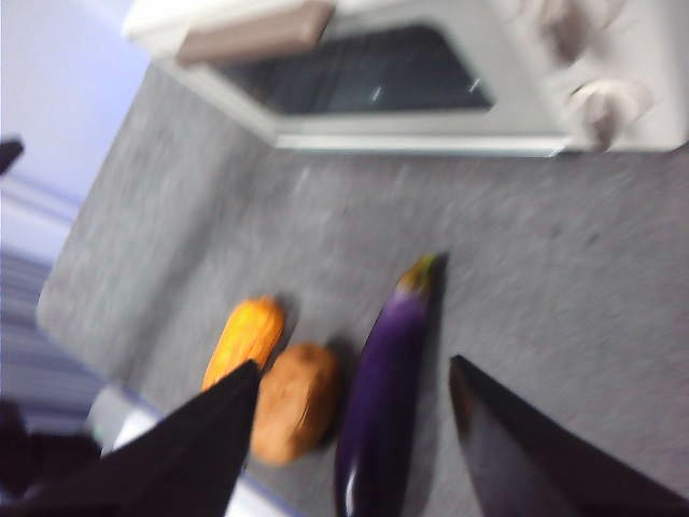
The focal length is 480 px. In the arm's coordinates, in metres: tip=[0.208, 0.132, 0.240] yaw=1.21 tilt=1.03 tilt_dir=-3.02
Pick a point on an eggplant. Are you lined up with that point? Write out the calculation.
Eggplant: at (377, 431)
Where the gripper would land if lowered straight down: (586, 457)
Error right in the picture ≈ -0.115 m
Error up in the picture ≈ 0.018 m
Picture right, in the arm's axes = (cos(yaw), sin(yaw)) = (cos(1.21), sin(1.21)) = (0.353, 0.936)
Picture up, in the arm's axes = (-sin(yaw), cos(yaw)) = (-0.936, 0.353)
Move = error right × picture right + error up × picture up = -0.115 × (0.353, 0.936) + 0.018 × (-0.936, 0.353) = (-0.057, -0.101) m
Goal = tip + move = (0.208, 0.132) + (-0.057, -0.101) = (0.151, 0.031) m
Length of the move = √((-0.057)² + (-0.101)²) = 0.116 m
Lined up (within 0.02 m)? 0.116 ≥ 0.02, so no
